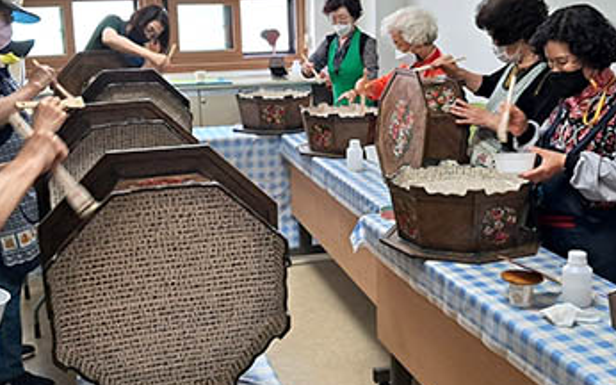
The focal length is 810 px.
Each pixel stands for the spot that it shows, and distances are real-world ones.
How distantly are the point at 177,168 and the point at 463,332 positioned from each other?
0.98 meters

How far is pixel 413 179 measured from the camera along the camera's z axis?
2.48 m

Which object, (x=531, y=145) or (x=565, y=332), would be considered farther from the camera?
(x=531, y=145)

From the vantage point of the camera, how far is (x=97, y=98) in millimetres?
3428

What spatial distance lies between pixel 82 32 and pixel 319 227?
3547 millimetres

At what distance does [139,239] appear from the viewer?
1.59m

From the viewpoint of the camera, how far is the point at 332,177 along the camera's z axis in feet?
12.5

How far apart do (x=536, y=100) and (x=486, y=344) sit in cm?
107

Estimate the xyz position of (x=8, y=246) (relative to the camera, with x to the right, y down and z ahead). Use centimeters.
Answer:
(-106, 19, 286)

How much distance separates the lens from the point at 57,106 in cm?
155

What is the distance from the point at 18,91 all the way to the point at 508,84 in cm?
175

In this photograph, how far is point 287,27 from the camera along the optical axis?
7.37 meters

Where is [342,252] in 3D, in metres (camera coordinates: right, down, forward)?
(0.17, 0.30, 3.99)

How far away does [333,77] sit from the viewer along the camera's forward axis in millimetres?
5107

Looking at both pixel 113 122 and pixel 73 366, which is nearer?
pixel 73 366

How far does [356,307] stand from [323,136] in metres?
0.91

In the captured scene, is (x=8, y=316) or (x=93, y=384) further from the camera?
(x=8, y=316)

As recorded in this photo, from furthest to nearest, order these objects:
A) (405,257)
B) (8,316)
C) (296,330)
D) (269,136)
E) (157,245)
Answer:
1. (269,136)
2. (296,330)
3. (8,316)
4. (405,257)
5. (157,245)

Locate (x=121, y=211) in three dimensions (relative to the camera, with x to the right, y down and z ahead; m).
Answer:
(-0.36, 0.04, 1.56)

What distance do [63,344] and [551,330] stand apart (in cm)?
107

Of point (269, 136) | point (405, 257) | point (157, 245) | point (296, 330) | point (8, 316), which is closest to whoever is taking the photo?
point (157, 245)

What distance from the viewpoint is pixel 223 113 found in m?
6.57

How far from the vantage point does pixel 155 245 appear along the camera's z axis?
5.24ft
